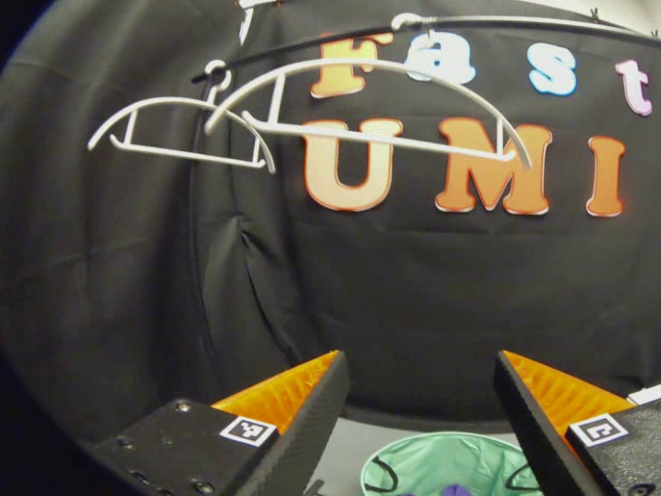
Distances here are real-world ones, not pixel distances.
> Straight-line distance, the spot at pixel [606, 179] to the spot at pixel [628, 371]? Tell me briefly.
Estimated: 74.5 centimeters.
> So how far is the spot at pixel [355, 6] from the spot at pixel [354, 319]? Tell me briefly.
Close to 132.2 centimeters.
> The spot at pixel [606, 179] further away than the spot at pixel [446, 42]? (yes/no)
no
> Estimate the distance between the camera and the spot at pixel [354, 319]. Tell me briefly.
Its depth is about 99.8 centimeters.
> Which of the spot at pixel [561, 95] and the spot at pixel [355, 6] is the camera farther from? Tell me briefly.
The more distant is the spot at pixel [355, 6].
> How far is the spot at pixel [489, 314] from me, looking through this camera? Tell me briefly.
82.4 centimeters from the camera.
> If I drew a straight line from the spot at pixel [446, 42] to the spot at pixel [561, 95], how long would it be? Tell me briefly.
That's roughly 44.4 centimeters.
